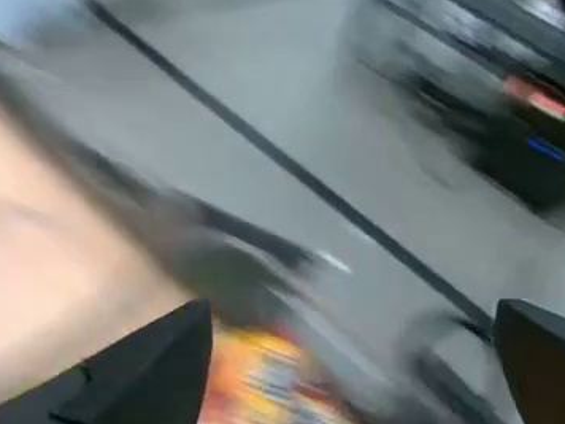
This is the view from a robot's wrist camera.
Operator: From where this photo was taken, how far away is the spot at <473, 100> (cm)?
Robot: Around 240 cm.
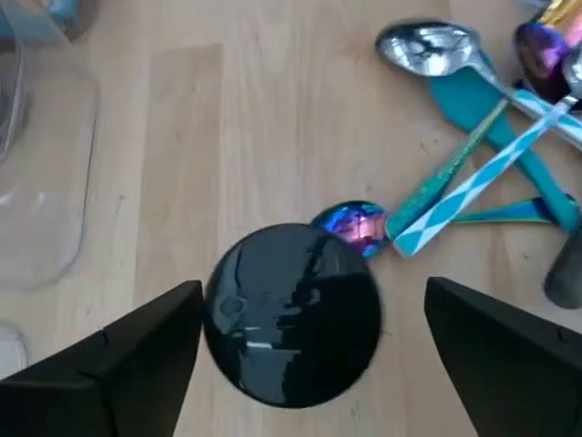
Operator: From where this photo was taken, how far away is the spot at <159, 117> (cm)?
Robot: Around 24 cm.
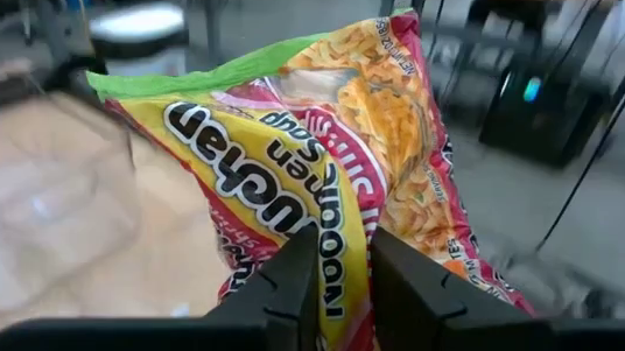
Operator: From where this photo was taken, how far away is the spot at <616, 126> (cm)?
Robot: Around 232 cm.
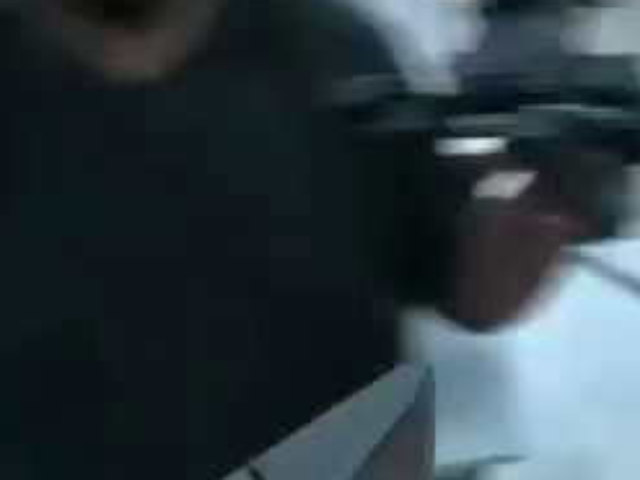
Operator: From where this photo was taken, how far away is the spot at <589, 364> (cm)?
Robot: Around 202 cm.
